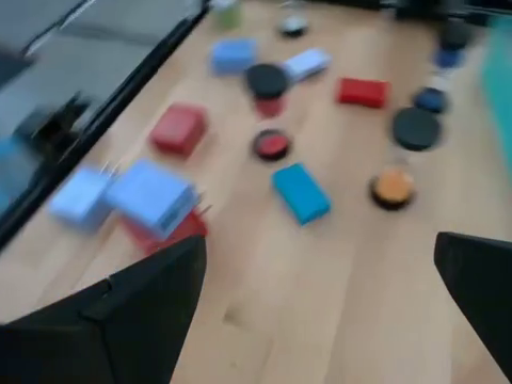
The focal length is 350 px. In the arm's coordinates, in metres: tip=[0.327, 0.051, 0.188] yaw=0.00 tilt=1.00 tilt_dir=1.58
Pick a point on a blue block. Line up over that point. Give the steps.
Blue block: pixel (307, 201)
Going straight down, the gripper lands at: (310, 368)
Gap right in the image ≈ 0.001 m
Gap up in the image ≈ 0.148 m
Image right, in the arm's axes = (cos(yaw), sin(yaw)) = (cos(0.00), sin(0.00)) = (1.000, 0.000)
Image up, in the arm's axes = (-sin(yaw), cos(yaw)) = (0.000, 1.000)
Move = gap right * image right + gap up * image up = 0.001 * (1.000, 0.000) + 0.148 * (0.000, 1.000) = (0.001, 0.148) m
New position = tip + move = (0.327, 0.051) + (0.001, 0.148) = (0.328, 0.199) m
Distance to move = sqrt(0.001^2 + 0.148^2) = 0.148 m
Already lined up (within 0.02 m)? 0.148 >= 0.02, so no
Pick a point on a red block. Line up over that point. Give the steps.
Red block: pixel (364, 92)
Going straight down, the gripper lands at: (310, 368)
Gap right in the image ≈ 0.075 m
Gap up in the image ≈ 0.312 m
Image right, in the arm's axes = (cos(yaw), sin(yaw)) = (cos(0.00), sin(0.00)) = (1.000, 0.000)
Image up, in the arm's axes = (-sin(yaw), cos(yaw)) = (0.000, 1.000)
Move = gap right * image right + gap up * image up = 0.075 * (1.000, 0.000) + 0.312 * (0.000, 1.000) = (0.075, 0.312) m
New position = tip + move = (0.327, 0.051) + (0.075, 0.312) = (0.402, 0.363) m
Distance to move = sqrt(0.075^2 + 0.312^2) = 0.321 m
Already lined up (within 0.02 m)? 0.321 >= 0.02, so no
